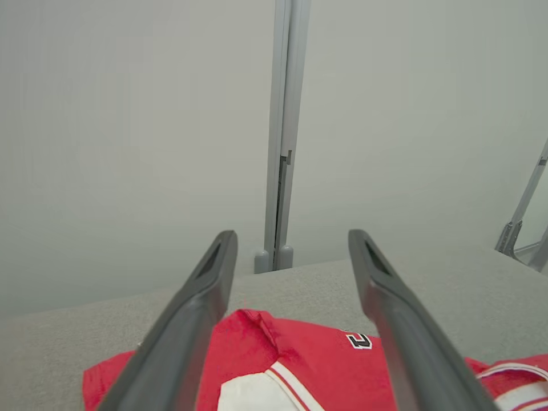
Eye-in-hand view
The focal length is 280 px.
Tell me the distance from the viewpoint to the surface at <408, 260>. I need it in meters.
around 0.506 m
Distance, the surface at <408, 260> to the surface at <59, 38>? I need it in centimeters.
around 68.9 cm
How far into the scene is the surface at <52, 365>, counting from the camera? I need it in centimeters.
around 29.5 cm
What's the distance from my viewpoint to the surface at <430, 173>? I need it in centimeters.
around 82.1 cm
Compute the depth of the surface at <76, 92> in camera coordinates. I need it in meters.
around 0.483 m
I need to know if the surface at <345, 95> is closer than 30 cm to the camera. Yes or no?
no
